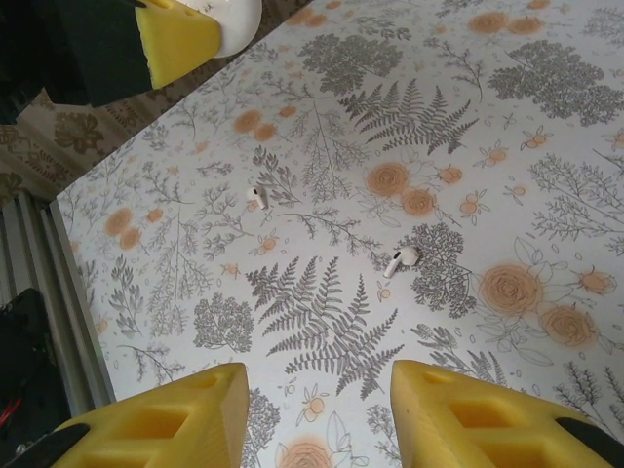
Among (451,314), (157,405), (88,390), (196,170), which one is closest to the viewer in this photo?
(157,405)

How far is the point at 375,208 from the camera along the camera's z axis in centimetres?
35.3

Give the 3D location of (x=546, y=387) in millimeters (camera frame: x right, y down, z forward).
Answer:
(147, 98, 240)

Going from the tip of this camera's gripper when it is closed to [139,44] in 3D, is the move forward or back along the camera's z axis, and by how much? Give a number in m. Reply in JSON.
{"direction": "forward", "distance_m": 0.077}

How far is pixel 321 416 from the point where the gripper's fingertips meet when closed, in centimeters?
20.6

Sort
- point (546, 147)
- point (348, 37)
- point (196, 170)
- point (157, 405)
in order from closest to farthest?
1. point (157, 405)
2. point (546, 147)
3. point (196, 170)
4. point (348, 37)

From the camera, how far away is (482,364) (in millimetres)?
258

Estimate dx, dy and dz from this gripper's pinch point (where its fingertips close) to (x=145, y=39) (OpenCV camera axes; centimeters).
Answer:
(-7.5, -12.0, 7.1)

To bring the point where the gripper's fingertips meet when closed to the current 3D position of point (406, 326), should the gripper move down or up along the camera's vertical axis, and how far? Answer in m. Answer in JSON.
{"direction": "down", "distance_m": 0.034}

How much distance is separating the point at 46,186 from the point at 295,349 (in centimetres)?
53.2

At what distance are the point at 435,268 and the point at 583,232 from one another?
0.363 feet

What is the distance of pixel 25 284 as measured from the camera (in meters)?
0.465

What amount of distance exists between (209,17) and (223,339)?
252 mm

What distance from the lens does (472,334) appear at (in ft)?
0.886

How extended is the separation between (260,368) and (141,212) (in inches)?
10.39

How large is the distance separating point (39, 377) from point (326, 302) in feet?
0.964

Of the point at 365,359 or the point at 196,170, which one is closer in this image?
the point at 365,359

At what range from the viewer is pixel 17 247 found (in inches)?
20.12

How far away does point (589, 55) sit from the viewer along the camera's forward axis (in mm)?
362

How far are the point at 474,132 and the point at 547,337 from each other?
19.8 centimetres

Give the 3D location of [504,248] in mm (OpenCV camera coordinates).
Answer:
(148, 11, 295)

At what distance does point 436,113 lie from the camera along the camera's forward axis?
0.388m

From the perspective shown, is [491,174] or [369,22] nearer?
[491,174]

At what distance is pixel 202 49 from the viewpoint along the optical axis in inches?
7.05

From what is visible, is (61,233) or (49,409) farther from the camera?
(61,233)

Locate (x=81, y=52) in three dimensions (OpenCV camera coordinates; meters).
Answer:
(-0.102, -0.079, 0.164)

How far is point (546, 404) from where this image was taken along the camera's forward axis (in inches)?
2.66
